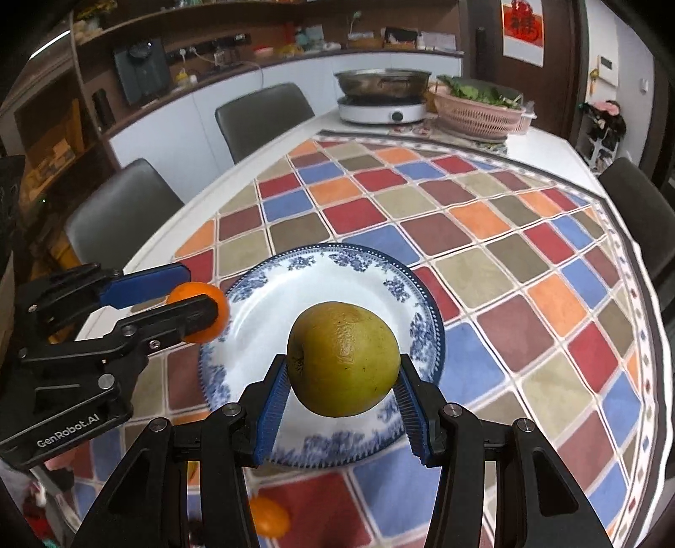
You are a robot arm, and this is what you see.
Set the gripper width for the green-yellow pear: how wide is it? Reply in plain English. Side to side, the width of the green-yellow pear is about 4.7cm.
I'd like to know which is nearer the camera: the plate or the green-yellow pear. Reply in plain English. Of the green-yellow pear and the plate, the one nearer the lens is the green-yellow pear.
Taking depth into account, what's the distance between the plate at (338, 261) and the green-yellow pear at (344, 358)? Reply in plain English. The actual distance between the plate and the green-yellow pear is close to 18.4cm.
